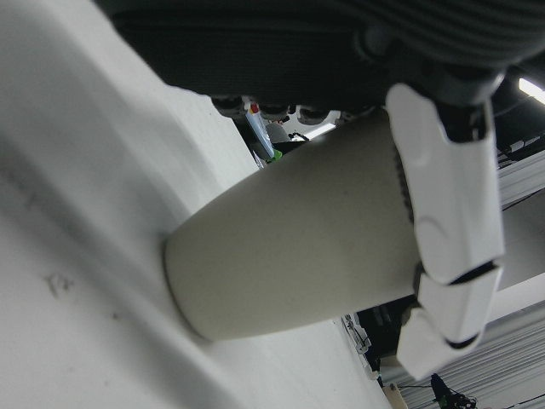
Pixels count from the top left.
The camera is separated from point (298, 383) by 29 cm.
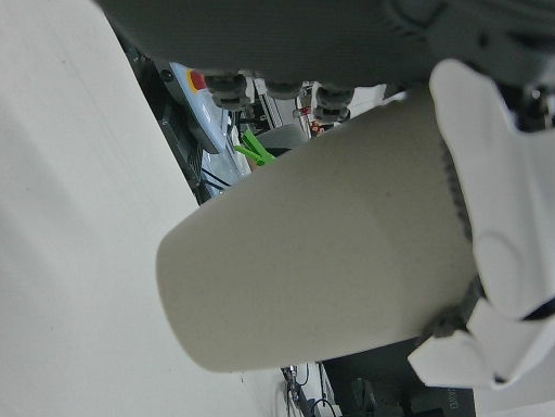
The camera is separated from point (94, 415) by 33 cm.
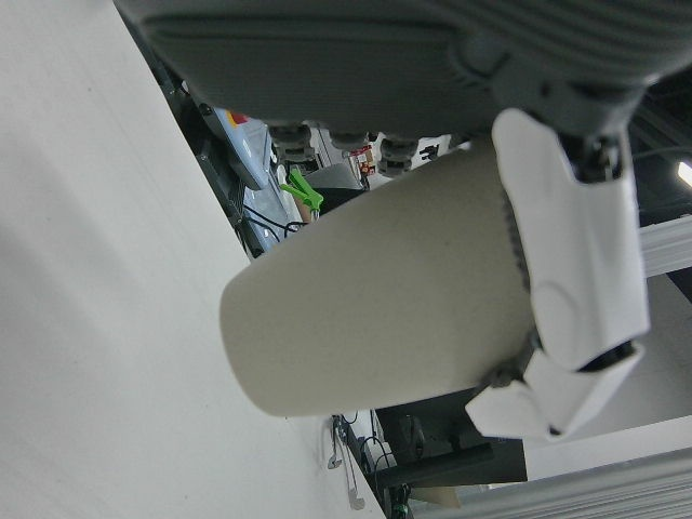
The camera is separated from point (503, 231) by 12 cm.
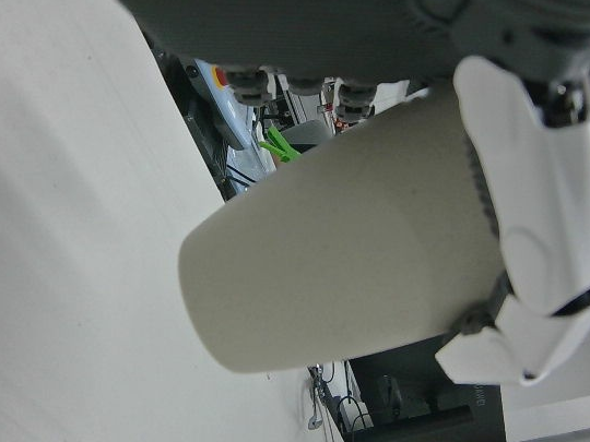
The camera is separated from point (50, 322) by 29 cm.
